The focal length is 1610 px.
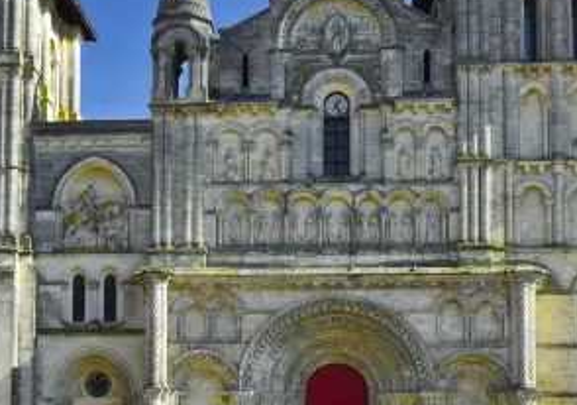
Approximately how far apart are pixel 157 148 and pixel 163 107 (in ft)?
4.10

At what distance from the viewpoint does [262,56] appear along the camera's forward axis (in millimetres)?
48677

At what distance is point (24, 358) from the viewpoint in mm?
47914

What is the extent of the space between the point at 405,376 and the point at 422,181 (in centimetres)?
580

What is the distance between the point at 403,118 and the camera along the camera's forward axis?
47.8 metres

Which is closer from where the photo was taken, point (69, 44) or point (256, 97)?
point (256, 97)

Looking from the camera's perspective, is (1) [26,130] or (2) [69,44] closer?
(1) [26,130]

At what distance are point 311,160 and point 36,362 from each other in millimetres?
10188

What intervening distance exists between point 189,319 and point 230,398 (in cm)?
257

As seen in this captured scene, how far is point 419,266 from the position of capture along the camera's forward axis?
155 ft

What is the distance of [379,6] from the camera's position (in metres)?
48.3

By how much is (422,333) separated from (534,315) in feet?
10.6

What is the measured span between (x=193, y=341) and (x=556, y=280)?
1075 centimetres

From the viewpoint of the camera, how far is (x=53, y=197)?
4856 cm

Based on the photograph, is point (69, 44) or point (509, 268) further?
point (69, 44)

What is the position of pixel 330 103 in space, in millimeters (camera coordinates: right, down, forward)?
(1276, -2997, 48558)

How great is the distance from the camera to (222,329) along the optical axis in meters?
46.8

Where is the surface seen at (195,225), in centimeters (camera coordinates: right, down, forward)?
(-278, 67, 4788)

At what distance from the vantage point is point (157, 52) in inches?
1911

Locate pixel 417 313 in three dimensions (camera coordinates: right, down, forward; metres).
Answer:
(3.69, 3.18, 46.18)

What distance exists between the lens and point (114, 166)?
48613 mm
